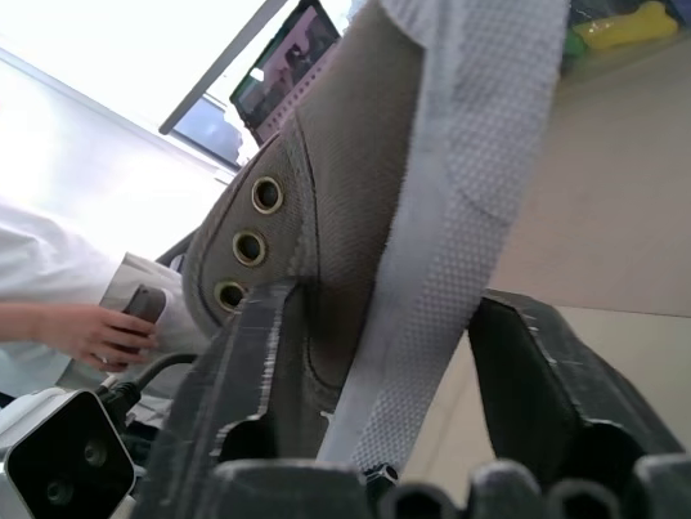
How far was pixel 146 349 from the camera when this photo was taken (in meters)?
0.750

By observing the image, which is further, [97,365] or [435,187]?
[97,365]

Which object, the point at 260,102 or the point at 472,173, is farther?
the point at 260,102

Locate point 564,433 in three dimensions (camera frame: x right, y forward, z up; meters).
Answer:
(0.028, 0.063, -0.022)

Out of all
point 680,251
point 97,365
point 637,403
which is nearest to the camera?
point 637,403

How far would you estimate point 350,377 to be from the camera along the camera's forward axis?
0.106 meters

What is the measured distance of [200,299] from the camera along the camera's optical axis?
130mm

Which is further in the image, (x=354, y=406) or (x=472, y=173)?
(x=354, y=406)

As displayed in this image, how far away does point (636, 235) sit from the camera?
28.7 centimetres

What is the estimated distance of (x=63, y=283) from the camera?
0.866 meters

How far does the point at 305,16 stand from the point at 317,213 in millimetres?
822

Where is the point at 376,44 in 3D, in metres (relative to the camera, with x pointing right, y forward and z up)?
(0.005, 0.088, 0.037)

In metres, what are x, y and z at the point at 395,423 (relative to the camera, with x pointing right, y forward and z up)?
(0.010, 0.102, -0.033)

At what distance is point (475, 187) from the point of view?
0.256 feet

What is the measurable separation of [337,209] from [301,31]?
83.1 cm

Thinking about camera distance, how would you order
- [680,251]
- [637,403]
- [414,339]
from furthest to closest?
[680,251] → [414,339] → [637,403]

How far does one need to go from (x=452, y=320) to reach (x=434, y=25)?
0.159 ft

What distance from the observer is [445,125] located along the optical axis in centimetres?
7.8

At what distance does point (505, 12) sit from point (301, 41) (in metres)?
0.851

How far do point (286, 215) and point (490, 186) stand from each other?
1.92 inches

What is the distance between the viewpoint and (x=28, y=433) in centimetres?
13.9

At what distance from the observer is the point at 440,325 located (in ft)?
0.301

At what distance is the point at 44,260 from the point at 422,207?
939 millimetres
